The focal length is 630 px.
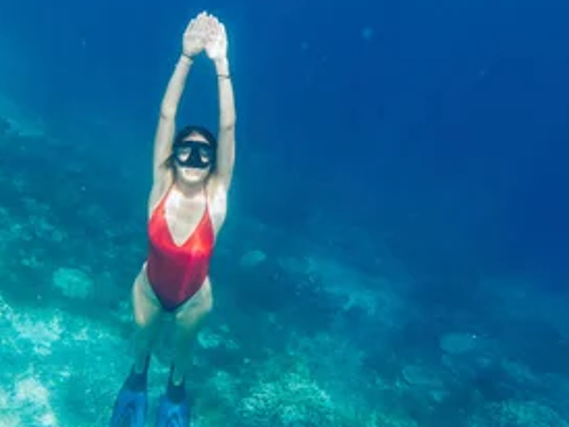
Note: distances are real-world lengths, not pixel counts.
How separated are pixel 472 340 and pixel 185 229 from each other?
1309 centimetres

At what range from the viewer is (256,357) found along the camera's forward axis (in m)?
11.1

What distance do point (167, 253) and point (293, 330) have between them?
8521mm

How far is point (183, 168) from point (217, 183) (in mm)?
340

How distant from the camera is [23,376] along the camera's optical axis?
878 cm

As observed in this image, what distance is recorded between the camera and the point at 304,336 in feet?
43.9

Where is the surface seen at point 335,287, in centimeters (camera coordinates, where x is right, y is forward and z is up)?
(134, 1770, -202)

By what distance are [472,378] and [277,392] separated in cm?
572

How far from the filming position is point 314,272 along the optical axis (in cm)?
1753

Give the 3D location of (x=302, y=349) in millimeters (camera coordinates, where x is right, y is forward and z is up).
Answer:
(303, 12712, -2690)

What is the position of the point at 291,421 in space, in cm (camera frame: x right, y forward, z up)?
(7, 943, -306)

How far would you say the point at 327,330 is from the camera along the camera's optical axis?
1419cm

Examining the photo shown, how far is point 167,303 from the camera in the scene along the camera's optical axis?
18.7ft

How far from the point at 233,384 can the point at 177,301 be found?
15.8 feet

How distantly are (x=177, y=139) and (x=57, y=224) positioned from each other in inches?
362

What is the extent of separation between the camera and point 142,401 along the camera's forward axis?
670 cm

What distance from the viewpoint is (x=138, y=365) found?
6529 mm

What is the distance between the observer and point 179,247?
17.1 ft
